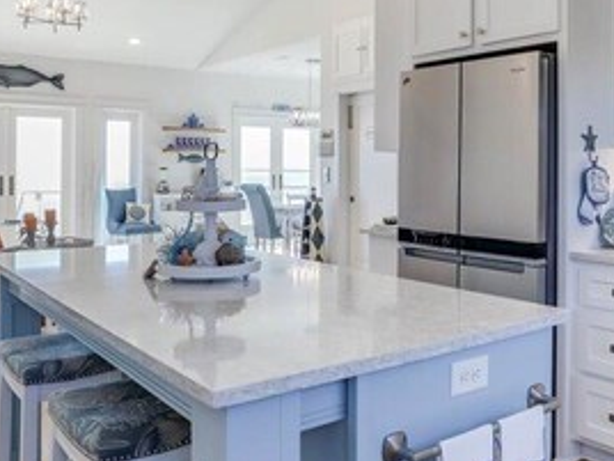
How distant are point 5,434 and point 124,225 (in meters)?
6.58

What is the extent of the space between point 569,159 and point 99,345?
6.60 ft

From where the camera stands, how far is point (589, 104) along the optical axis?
2.91m

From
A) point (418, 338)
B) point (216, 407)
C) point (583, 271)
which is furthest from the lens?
point (583, 271)

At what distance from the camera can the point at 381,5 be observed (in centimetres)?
395

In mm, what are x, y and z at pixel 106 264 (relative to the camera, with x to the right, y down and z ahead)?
(-688, 112, 2627)

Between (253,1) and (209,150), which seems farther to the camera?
(253,1)

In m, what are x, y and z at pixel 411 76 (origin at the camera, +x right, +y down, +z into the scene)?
(0.55, -0.80, 3.52)

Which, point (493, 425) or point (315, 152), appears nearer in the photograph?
point (493, 425)

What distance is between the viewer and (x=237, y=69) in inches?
392

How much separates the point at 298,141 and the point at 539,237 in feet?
27.4

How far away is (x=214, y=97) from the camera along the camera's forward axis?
33.7ft

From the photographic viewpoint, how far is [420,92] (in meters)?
3.45

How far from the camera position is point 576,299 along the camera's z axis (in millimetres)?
2888

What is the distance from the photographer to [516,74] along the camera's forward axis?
2.91 metres

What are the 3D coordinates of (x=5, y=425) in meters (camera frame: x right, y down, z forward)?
(-1.06, 0.69, 2.79)

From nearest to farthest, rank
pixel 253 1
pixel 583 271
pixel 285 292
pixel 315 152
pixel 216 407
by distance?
pixel 216 407 → pixel 285 292 → pixel 583 271 → pixel 253 1 → pixel 315 152

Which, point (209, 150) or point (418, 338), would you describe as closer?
point (418, 338)

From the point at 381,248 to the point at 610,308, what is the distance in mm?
1801

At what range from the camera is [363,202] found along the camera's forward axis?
6.46 m

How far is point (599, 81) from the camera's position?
9.64 ft

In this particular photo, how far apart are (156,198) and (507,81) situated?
7.36 m

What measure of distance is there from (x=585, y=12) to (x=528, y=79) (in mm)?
405
